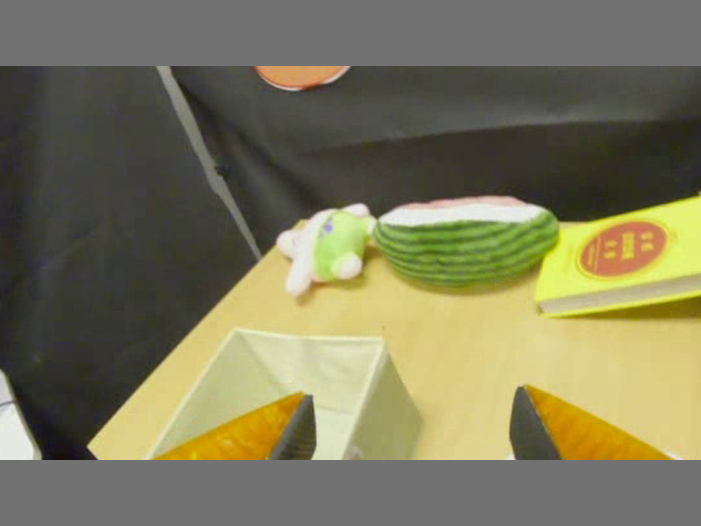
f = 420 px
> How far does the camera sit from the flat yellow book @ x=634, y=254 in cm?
46.2cm.
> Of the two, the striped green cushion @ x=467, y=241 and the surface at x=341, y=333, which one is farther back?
The surface at x=341, y=333 is farther.
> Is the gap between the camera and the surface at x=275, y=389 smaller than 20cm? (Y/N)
N
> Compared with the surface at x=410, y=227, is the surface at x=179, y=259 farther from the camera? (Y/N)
Y
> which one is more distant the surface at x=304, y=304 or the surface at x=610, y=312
The surface at x=304, y=304.
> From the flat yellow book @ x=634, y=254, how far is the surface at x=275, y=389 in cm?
I'd say 50.9cm.
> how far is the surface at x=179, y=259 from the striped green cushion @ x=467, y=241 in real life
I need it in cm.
That's roughly 93.1cm.
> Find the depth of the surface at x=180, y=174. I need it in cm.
It's about 115.0cm away.
